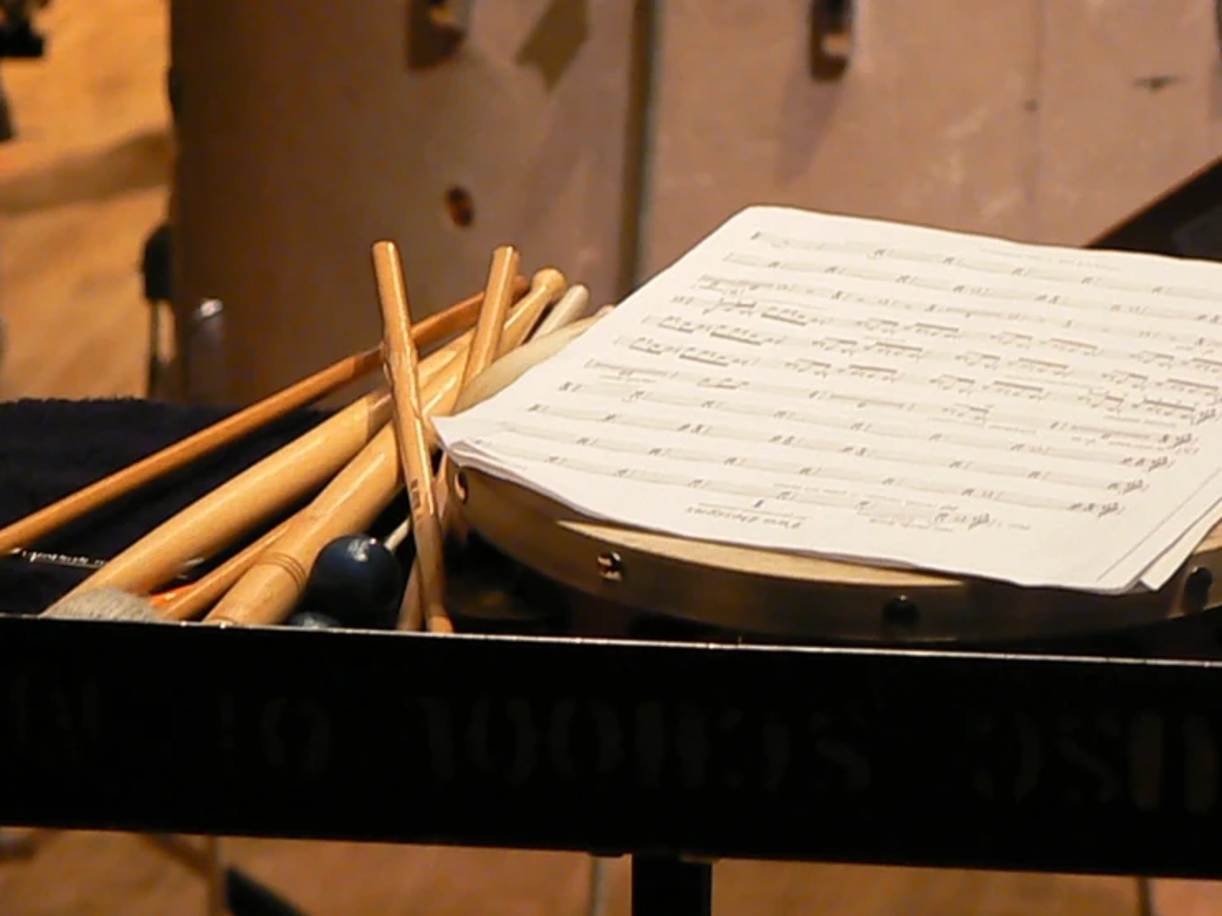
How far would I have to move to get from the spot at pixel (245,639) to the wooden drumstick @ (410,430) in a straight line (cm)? 17.5
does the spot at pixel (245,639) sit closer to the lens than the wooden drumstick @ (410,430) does Yes.
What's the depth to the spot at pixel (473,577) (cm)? 93.5
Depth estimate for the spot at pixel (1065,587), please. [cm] 83.3
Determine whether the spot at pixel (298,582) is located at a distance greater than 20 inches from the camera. Yes.
